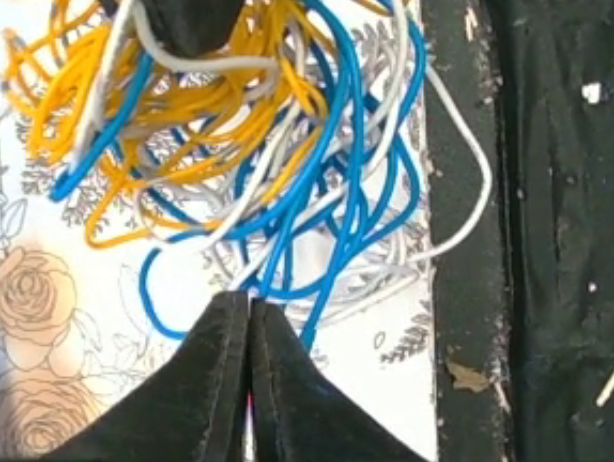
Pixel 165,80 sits 5.2 inches from the camera.
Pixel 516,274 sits 9.9 inches from the camera.
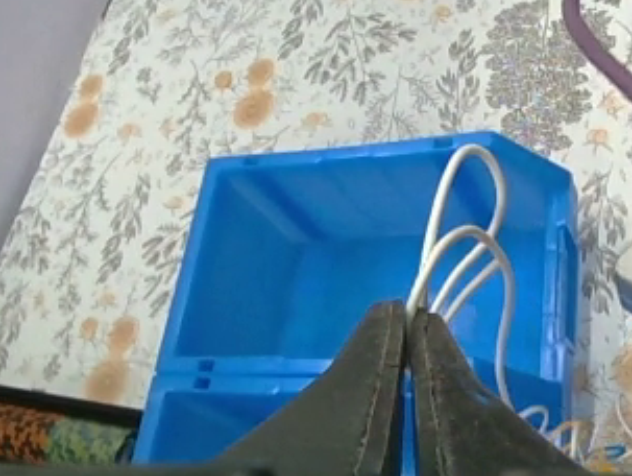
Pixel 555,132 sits 23.1 inches from the camera.
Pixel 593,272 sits 20.8 inches from the camera.
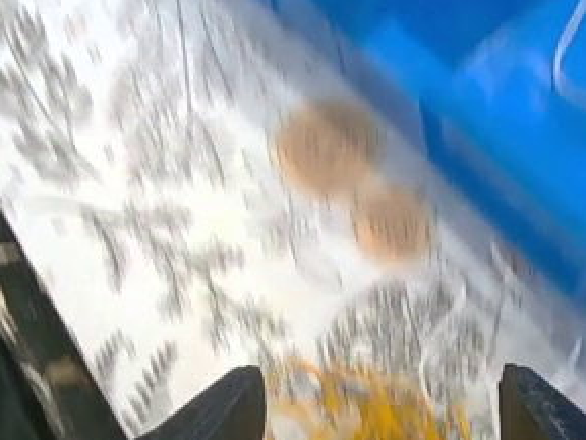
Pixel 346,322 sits 10.6 inches from the camera.
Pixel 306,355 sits 10.6 inches from the camera.
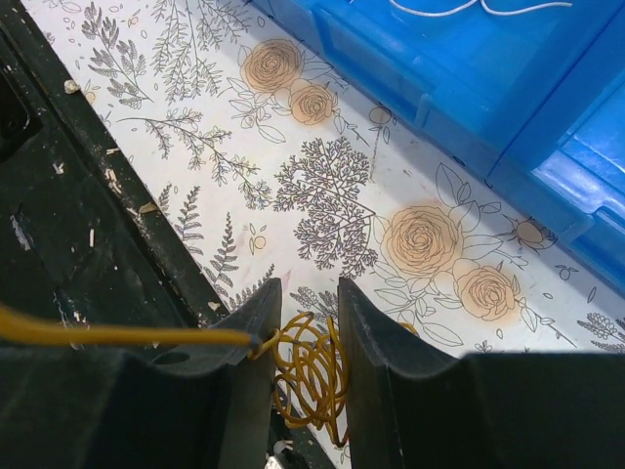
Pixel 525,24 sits 8.4 inches from the camera.
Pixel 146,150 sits 10.0 inches from the camera.
